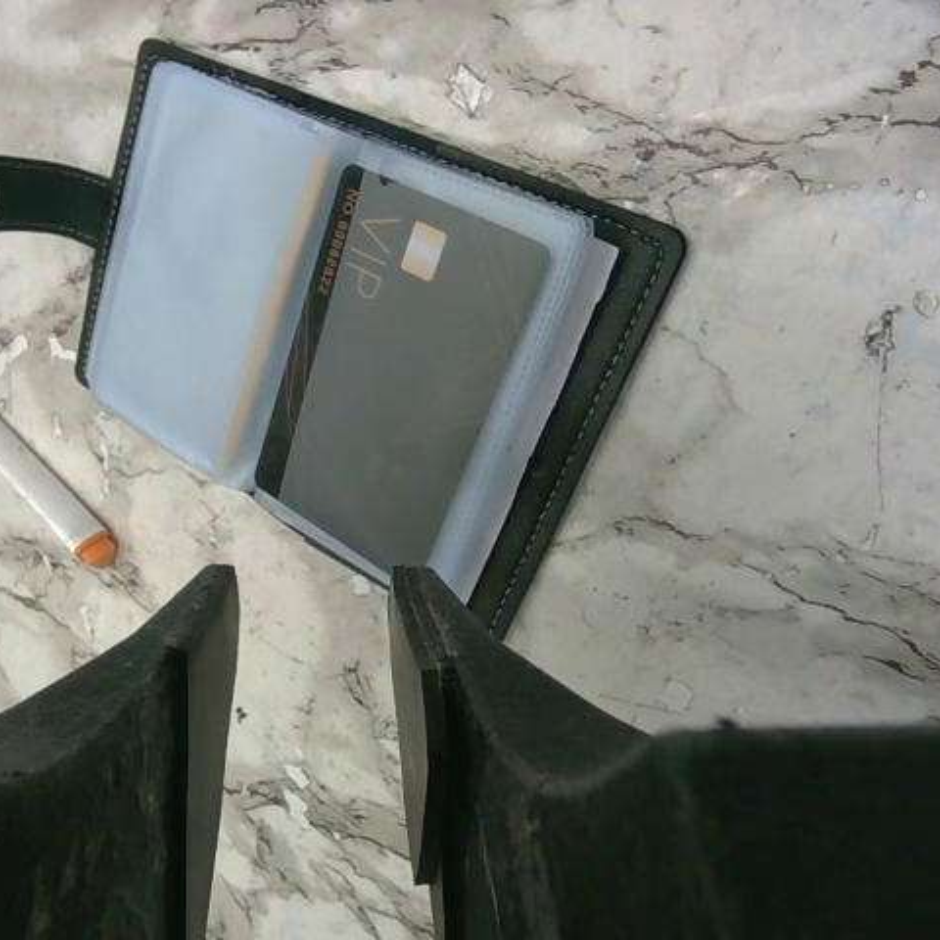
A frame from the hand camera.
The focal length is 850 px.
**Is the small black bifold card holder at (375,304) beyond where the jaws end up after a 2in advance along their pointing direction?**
yes

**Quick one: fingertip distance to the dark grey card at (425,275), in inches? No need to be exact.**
3in

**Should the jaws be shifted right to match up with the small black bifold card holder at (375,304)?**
yes

